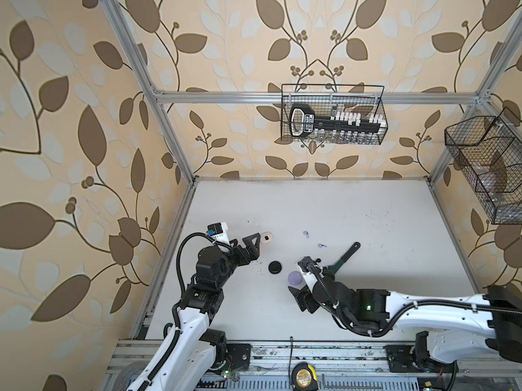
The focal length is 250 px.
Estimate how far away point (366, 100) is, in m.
0.922
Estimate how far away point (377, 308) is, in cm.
53.7
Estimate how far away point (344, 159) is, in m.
1.176
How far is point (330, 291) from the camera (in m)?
0.545
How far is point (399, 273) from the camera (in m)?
0.925
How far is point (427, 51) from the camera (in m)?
0.824
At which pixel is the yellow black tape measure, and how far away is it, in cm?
(304, 378), 69.0 cm
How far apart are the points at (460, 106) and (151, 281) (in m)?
1.350
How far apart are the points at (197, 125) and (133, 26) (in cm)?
35.8
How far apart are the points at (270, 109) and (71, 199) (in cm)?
68.1
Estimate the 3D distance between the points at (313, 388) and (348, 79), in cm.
96.8
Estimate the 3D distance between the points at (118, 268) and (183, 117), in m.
0.605
